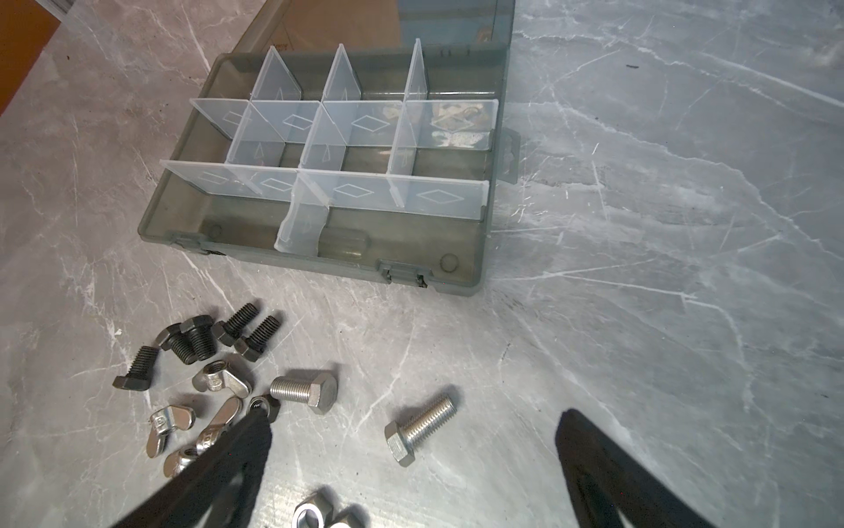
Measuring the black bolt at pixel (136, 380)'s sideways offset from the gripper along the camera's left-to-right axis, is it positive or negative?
Negative.
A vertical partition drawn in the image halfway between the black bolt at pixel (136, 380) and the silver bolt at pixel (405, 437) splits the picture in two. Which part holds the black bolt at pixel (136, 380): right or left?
Left.
